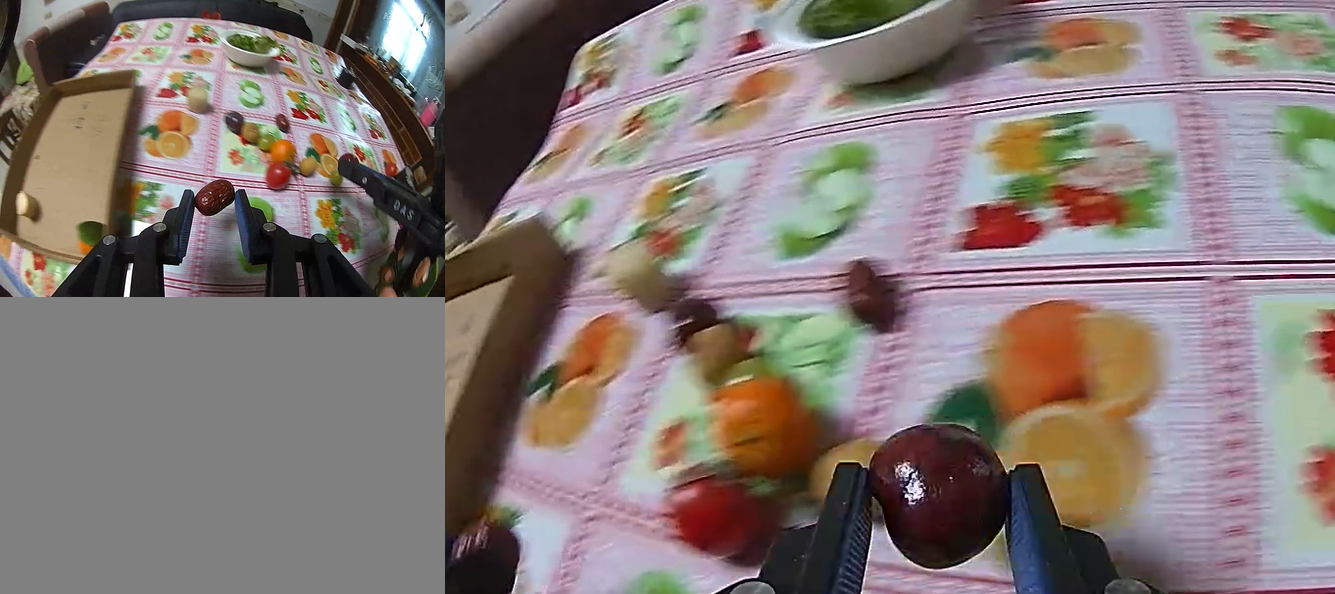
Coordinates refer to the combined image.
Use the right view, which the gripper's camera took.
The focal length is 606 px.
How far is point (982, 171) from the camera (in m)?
0.281
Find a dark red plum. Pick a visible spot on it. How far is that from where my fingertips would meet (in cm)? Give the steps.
Where the fingertips would meet: pixel (938, 492), depth ≈ 12.9 cm
Dark red plum: pixel (938, 495), depth ≈ 11.4 cm
Forward = object depth − fingertip depth = 11.4 − 12.9 = -1.5 cm
Right of the fingertips ≈ 0.0 cm
Down from the fingertips ≈ -0.4 cm
Straight-line distance = √(forward² + right² + down²) = √((-1.5)² + 0.0² + (-0.4)²) = 1.6 cm
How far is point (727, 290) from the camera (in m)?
0.287
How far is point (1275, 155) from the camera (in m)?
0.230
